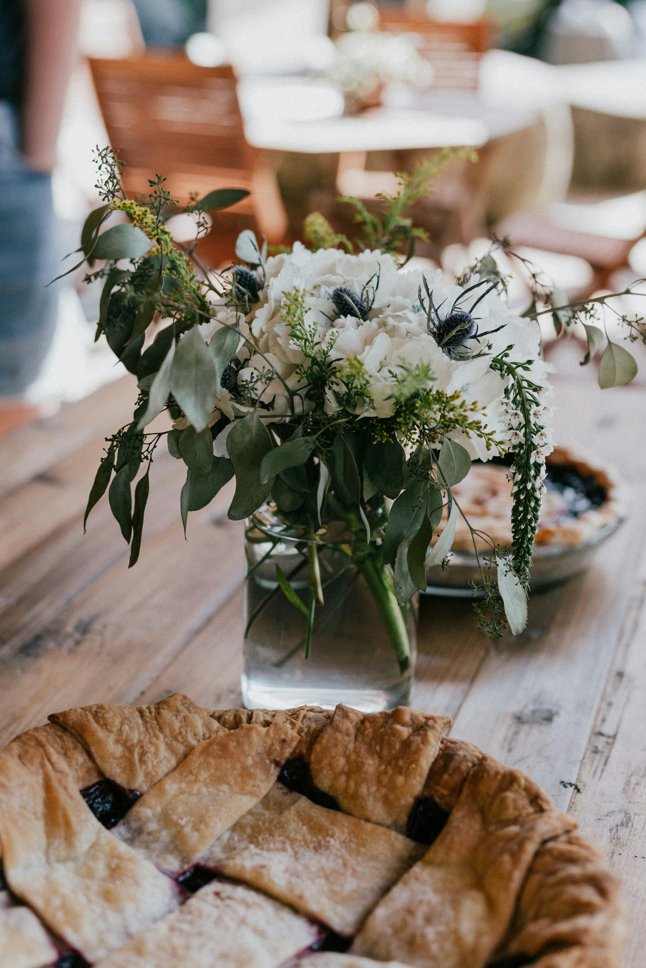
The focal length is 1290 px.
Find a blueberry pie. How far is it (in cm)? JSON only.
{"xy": [560, 509], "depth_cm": 96.7}
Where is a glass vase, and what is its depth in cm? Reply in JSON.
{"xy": [338, 625], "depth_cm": 75.7}
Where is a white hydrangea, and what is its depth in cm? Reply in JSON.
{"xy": [391, 335], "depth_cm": 67.2}
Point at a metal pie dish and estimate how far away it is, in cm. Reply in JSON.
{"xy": [550, 548], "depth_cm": 87.9}
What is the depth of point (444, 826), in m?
0.643
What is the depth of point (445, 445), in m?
0.674
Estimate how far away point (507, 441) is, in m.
0.697
